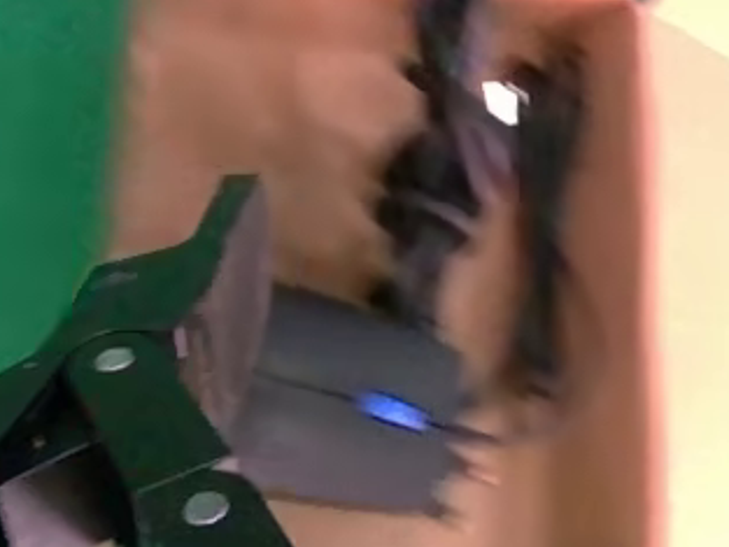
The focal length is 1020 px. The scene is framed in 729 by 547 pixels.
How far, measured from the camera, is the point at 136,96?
0.314 metres

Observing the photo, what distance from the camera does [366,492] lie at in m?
0.301

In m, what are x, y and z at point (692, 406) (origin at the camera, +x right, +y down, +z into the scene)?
(0.122, 0.049, 0.371)

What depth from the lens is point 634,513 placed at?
1.126 ft

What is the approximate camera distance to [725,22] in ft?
1.349

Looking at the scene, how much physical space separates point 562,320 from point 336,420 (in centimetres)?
11.3

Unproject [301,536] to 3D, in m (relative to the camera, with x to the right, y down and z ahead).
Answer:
(-0.018, 0.081, 0.328)

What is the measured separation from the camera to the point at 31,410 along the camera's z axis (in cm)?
10.8

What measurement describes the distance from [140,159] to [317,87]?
0.065m

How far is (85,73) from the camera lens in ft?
1.017

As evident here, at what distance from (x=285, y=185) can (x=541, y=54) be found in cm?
10.8

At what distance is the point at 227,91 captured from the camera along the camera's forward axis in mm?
327

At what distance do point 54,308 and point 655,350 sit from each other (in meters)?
0.190

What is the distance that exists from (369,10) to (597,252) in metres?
0.117

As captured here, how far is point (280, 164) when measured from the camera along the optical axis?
334 mm

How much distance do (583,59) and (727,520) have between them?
18.1cm

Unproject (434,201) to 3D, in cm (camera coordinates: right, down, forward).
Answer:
(2.2, -2.2, 30.3)

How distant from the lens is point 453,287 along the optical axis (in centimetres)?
35.8
